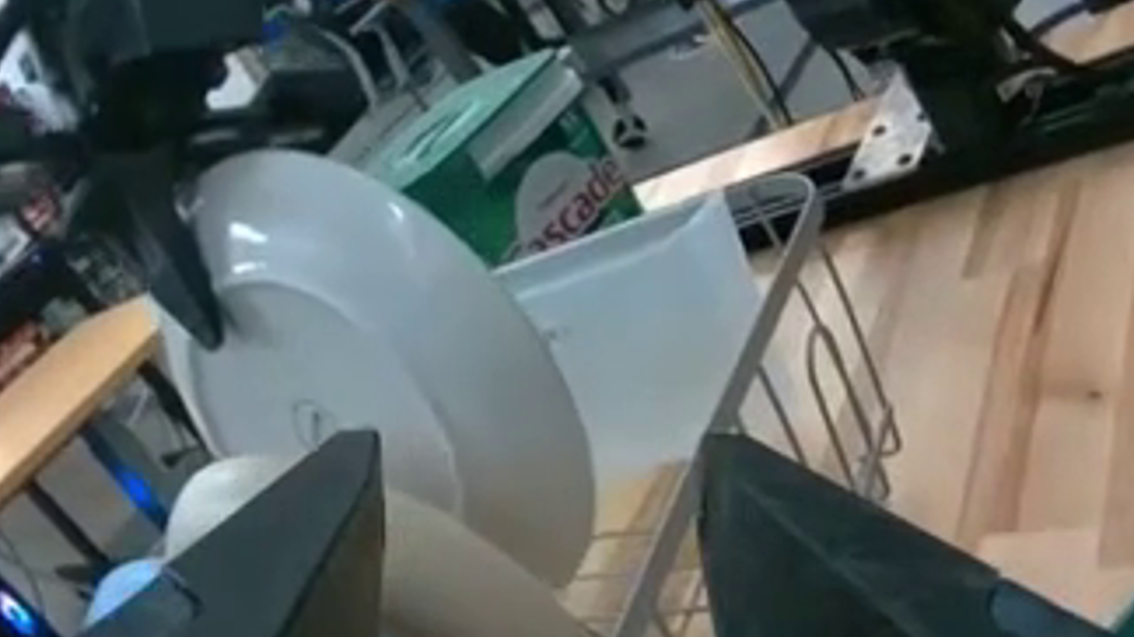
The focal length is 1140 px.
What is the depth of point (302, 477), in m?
0.094
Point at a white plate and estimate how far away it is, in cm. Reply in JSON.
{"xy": [386, 341], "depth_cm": 37.7}
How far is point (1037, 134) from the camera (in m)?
0.611
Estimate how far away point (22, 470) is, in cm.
201.1
